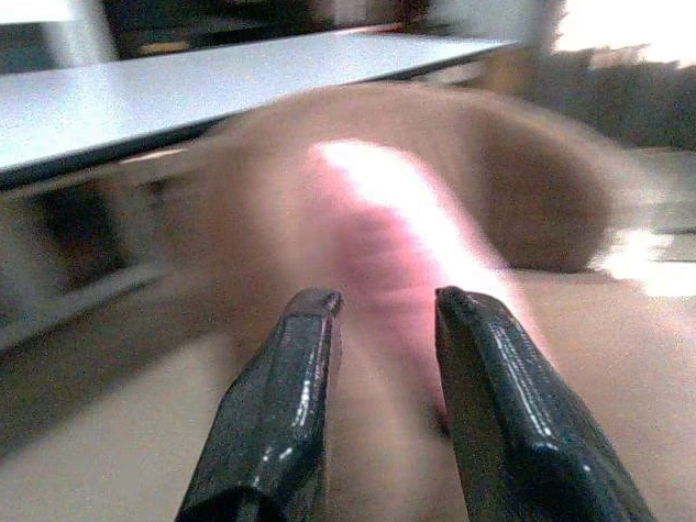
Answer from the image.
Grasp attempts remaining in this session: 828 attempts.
Distance from camera: which is greater, the spot at pixel (280, 251) or the point at (393, 229)?
Answer: spot at pixel (280, 251)
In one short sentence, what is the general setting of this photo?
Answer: The photo appears to show an indoor space with a pale, flat, table-like surface in the background.
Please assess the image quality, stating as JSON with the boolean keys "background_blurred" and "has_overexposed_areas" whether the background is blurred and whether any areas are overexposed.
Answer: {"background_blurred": true, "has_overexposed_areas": true}
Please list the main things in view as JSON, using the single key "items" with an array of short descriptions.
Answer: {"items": ["two dark gripper fingers", "blurred pink elongated object", "large blurred brown rounded shape", "pale flat surface with a dark edge"]}
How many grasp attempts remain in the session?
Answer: 828 attempts
